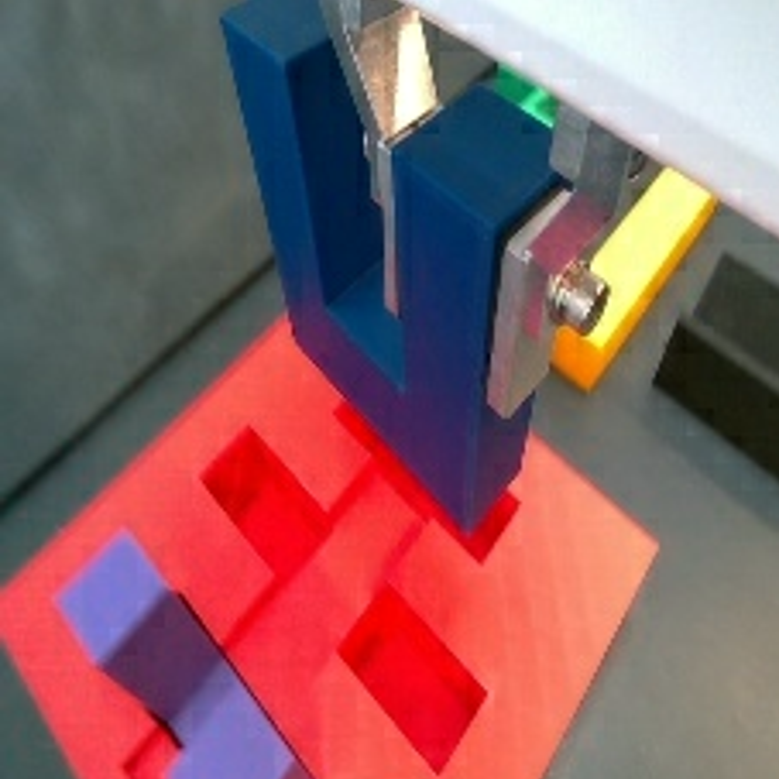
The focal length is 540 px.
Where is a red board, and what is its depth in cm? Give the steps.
Position in the image: (567, 564)
Edge pixels: (77, 523), (547, 764)
Span in the image = √((547 - 77)² + (764 - 523)²) = 528 px
Actual span ≈ 24.1 cm
Depth = focal length × actual span / span in the image = 540 × 24.1 / 528 = 24.6 cm
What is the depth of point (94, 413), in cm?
35.7
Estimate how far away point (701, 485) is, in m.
0.340
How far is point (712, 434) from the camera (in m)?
0.357
